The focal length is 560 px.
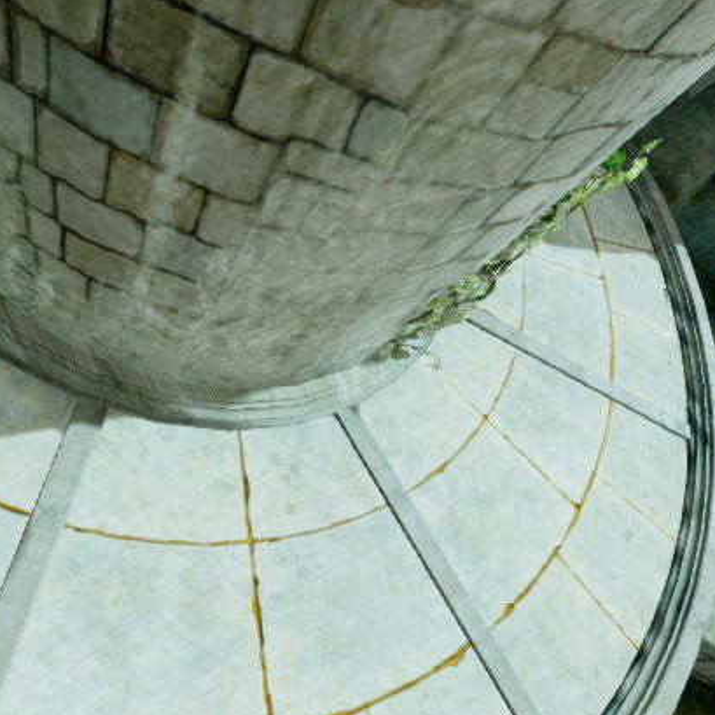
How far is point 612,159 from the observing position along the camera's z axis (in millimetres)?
4593

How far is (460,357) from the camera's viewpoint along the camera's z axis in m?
6.49

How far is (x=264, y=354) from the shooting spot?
427 centimetres

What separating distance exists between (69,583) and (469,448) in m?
4.00

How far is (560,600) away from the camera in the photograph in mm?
5690

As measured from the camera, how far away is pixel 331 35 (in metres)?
2.09

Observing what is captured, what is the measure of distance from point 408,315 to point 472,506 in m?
2.23

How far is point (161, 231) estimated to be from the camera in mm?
3019

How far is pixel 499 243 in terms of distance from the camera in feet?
13.6

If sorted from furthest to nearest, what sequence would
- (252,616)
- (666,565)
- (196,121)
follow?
(666,565), (252,616), (196,121)

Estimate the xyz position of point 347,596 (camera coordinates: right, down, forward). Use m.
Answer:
(-0.10, 2.06, 4.67)

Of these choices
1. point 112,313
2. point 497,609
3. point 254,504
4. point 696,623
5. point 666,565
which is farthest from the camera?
point 666,565

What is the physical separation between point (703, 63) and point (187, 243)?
274 cm

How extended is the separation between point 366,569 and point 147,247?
3.30 metres

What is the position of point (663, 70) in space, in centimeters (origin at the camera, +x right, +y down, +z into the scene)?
(134, -126, 280)

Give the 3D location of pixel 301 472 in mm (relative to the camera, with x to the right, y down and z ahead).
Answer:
(-524, 1055, 4968)

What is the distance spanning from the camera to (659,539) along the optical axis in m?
6.70

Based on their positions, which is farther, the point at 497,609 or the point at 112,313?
the point at 497,609

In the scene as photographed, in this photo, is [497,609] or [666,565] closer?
[497,609]

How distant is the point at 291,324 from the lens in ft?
12.8

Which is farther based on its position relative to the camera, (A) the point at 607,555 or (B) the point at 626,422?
(B) the point at 626,422

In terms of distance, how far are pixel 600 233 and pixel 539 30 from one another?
722cm

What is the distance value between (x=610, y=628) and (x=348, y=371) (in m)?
3.74
